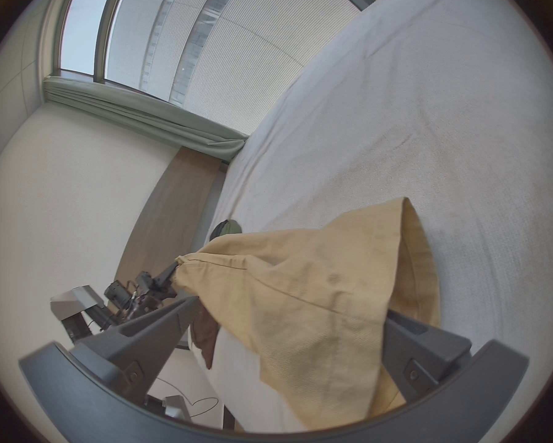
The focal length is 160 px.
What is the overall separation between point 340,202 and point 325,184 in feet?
0.17

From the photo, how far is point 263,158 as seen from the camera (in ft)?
1.91

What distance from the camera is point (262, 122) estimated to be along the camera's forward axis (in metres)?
0.95

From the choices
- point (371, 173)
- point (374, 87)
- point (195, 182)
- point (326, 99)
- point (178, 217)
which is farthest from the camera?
point (195, 182)

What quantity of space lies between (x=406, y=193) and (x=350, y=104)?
231 mm

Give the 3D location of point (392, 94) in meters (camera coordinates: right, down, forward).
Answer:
(0.178, -0.191, 0.168)

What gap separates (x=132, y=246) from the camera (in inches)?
29.54

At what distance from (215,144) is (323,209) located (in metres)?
1.22

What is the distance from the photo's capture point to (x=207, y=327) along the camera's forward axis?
0.42 m

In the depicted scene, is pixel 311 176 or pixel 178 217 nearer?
pixel 311 176

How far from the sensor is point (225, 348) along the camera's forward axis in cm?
33.3

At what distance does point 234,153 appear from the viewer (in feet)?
3.99

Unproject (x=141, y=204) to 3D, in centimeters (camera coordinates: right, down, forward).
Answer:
(-94.0, -11.6, 89.6)

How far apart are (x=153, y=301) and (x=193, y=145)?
1216 mm

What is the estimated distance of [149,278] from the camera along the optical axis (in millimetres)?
309

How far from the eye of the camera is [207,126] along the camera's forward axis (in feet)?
3.48

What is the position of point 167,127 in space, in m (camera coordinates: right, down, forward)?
(-0.851, -0.736, 0.978)

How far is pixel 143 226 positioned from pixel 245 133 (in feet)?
3.39

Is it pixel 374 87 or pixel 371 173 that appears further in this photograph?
pixel 374 87

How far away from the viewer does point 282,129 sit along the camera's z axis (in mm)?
531

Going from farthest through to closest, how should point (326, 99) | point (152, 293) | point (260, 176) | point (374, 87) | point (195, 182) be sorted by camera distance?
point (195, 182) > point (260, 176) > point (326, 99) > point (152, 293) > point (374, 87)

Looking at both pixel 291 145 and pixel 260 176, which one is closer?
pixel 291 145

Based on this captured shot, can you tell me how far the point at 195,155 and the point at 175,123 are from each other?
0.32 meters
